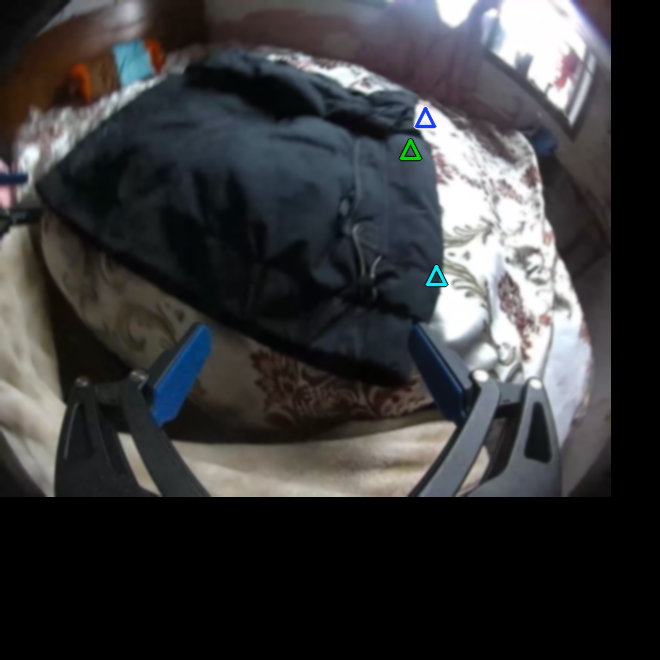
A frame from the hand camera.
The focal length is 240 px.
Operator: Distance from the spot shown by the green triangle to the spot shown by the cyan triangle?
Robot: 21.9 cm
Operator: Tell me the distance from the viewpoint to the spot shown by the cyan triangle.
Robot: 18.8 cm
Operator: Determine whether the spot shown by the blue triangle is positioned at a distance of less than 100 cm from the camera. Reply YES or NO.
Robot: YES
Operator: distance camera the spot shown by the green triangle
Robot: 30.5 cm
